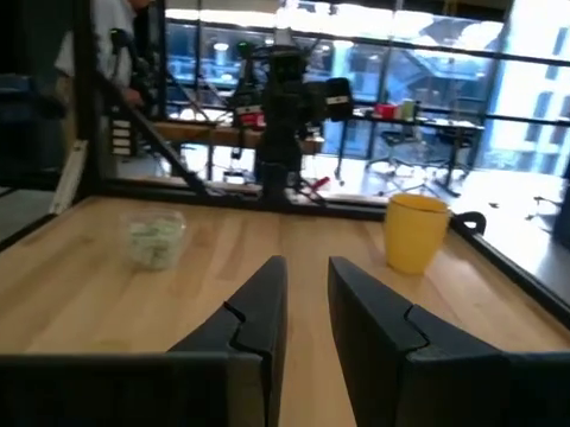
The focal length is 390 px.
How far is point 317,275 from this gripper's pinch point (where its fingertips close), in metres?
0.436

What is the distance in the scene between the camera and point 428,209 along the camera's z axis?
0.578m

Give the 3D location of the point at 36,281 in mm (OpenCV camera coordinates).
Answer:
(-291, 80, 446)

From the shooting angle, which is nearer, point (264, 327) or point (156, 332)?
point (264, 327)

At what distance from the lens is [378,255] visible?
2.045 ft

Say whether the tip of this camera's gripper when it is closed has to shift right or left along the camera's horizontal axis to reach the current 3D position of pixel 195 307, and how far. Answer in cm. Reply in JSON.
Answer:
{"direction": "left", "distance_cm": 10.9}

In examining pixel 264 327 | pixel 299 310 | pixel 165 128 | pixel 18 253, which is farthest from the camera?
pixel 165 128

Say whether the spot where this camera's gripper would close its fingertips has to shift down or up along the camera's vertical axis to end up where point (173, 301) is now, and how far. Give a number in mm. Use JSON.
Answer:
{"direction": "down", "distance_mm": 83}

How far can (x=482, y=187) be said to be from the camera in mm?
4407

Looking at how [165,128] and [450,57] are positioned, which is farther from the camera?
[450,57]

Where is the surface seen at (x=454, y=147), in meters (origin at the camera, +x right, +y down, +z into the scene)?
(1.864, -0.726, 4.275)

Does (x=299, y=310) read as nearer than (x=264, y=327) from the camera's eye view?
No

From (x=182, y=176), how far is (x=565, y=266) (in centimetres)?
319.6

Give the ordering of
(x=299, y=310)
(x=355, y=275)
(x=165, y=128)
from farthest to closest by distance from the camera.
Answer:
(x=165, y=128)
(x=299, y=310)
(x=355, y=275)

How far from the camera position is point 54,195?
726 millimetres

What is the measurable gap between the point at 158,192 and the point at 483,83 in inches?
181.51

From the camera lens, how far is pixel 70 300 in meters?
0.418

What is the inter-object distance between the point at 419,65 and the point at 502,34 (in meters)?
0.941

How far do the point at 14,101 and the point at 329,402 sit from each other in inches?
29.15

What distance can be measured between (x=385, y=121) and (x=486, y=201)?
1391 mm

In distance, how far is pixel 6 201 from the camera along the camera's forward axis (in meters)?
0.674

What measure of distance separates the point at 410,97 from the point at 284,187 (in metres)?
4.141

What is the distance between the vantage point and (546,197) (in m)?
3.937

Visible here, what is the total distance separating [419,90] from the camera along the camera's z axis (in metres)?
4.413

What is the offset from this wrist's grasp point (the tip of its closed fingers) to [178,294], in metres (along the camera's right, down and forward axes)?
(-0.134, 0.078, 0.345)

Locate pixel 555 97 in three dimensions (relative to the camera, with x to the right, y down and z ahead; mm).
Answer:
(3013, -1290, 4311)

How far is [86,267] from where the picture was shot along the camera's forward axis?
48.7cm
